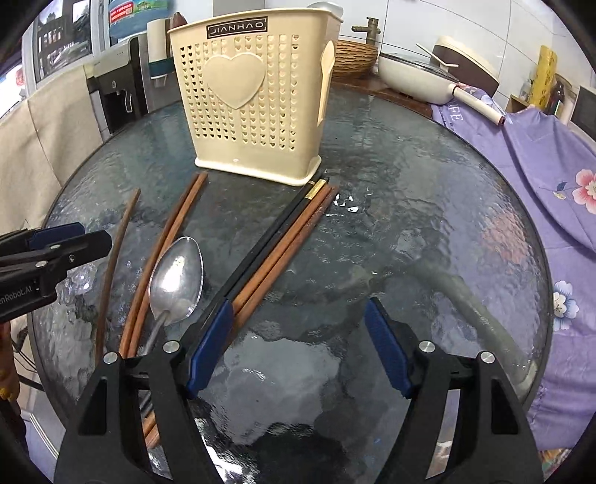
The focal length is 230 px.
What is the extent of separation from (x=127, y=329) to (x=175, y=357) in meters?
0.079

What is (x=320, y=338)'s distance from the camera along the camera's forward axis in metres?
0.126

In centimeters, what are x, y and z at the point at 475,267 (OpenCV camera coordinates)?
(16.3, 2.5, 16.3)

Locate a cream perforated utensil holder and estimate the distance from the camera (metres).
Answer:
(253,112), 0.168 metres

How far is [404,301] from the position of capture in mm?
142

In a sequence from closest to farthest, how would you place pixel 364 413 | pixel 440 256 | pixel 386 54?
1. pixel 364 413
2. pixel 440 256
3. pixel 386 54

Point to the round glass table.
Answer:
(410, 186)

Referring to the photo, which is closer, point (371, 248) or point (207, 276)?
point (207, 276)

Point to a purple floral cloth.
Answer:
[540, 168]

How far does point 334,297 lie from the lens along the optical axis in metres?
0.143

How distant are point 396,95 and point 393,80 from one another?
5.8 centimetres

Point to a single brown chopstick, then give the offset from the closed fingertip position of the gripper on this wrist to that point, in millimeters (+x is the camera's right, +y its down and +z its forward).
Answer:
[116,253], offset (-156, -25, 20)

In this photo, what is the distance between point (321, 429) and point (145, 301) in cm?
13.2

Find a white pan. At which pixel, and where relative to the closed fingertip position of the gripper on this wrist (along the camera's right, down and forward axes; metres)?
(414, 78), offset (0.339, -0.510, 0.353)

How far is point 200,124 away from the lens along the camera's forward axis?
0.621ft

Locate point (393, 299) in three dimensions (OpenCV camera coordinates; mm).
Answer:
(65, 40, 143)

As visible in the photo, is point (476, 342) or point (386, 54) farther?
point (386, 54)

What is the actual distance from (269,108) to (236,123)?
0.036m

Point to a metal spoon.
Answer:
[177, 276]

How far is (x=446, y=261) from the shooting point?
0.543 ft

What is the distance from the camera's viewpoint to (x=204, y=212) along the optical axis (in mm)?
186

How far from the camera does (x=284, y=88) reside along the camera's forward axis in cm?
14.2

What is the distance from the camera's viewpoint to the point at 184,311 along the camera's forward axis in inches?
4.92
